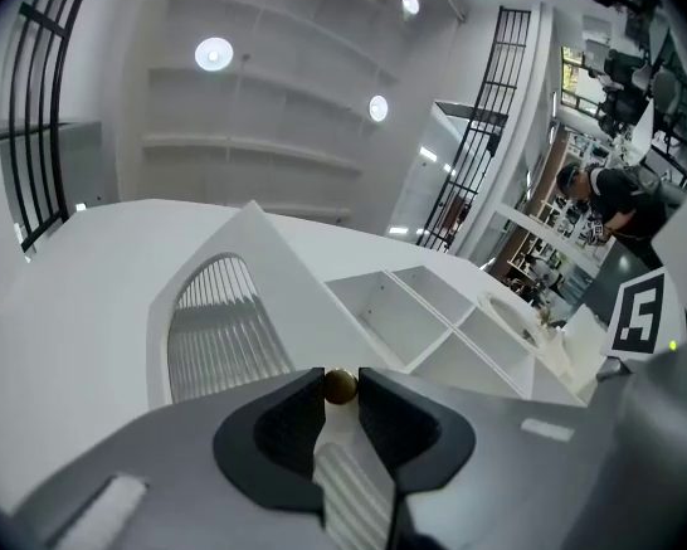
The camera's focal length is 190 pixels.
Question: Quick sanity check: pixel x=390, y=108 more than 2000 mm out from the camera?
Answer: yes

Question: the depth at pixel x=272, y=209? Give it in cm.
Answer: 408.4 cm

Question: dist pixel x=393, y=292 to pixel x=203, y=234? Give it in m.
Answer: 1.067 m

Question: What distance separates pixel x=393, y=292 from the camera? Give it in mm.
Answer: 665 mm

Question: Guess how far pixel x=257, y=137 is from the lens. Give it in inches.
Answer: 118.5 in

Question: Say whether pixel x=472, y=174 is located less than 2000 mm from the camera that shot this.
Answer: no

